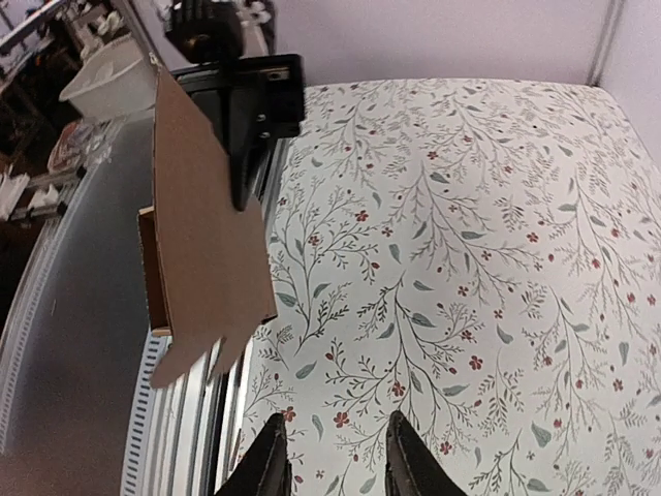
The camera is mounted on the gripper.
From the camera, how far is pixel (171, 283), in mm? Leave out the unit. 118
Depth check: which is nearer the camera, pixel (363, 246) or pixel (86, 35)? pixel (363, 246)
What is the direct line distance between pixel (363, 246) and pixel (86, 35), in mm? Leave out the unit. 1267
